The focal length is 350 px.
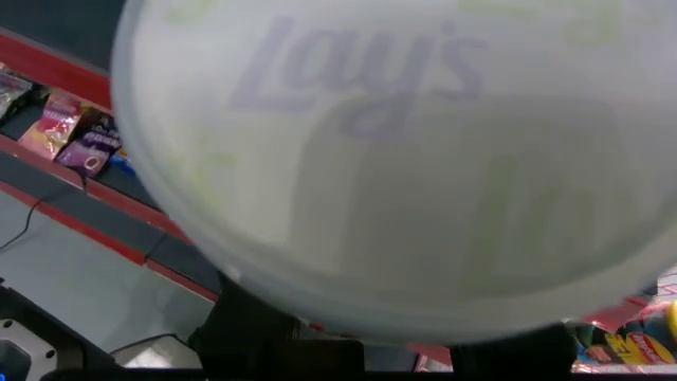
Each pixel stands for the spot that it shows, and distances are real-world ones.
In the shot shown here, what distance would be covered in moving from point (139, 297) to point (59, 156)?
1.669 ft

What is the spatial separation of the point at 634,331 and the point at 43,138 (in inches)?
45.97

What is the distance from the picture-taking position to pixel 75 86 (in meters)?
0.388

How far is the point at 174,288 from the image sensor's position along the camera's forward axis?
1.104 metres

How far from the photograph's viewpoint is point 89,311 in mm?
1075

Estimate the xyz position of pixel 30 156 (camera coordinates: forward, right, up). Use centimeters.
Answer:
(82.9, -72.7, 8.4)

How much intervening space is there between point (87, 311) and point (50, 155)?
53.9 cm

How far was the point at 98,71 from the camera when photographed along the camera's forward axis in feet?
1.214

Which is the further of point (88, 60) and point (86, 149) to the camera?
point (86, 149)

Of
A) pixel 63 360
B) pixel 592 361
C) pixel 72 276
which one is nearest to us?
pixel 63 360

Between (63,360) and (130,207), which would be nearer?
(63,360)

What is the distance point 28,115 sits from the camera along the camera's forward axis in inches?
34.88

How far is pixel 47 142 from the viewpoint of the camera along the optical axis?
0.820 m

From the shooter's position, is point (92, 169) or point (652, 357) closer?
point (652, 357)

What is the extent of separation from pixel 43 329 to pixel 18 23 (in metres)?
0.351

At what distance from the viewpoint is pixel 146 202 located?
2.456 feet

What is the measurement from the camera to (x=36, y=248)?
115.8 centimetres

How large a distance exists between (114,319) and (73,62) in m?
0.956

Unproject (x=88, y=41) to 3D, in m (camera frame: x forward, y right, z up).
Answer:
(0.396, -0.282, 0.171)

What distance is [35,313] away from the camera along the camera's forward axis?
386 millimetres

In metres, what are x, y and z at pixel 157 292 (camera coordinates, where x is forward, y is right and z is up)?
(1.100, -0.564, -0.321)

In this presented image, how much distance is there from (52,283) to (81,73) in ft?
3.454

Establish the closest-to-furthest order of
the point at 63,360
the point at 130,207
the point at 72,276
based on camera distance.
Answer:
the point at 63,360 < the point at 130,207 < the point at 72,276
